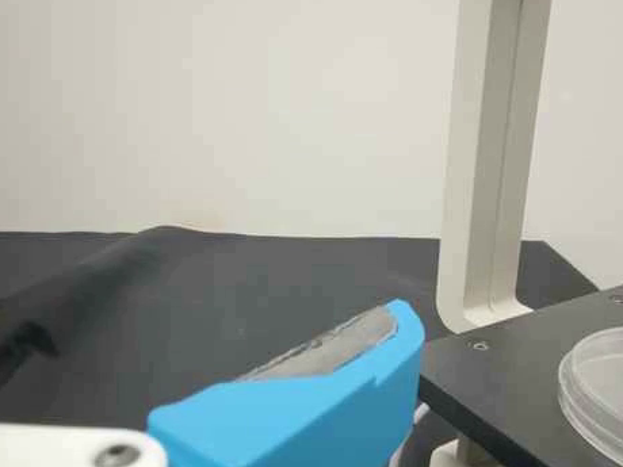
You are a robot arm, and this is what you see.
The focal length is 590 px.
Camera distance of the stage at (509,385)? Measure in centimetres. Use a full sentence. The range from the camera to the stage at (509,385) is 23.0 centimeters.
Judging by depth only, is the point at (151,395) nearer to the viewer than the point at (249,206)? yes
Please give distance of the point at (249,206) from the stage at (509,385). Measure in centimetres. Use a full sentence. As the crow flies, the point at (249,206) to the stage at (509,385) is 85.2 centimeters.
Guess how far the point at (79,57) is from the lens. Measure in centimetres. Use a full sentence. The point at (79,57) lies at roughly 101.2 centimeters from the camera.
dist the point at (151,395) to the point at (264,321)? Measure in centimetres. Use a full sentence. In the real scene, the point at (151,395) and the point at (264,321) are separated by 18.4 centimeters, point to point.
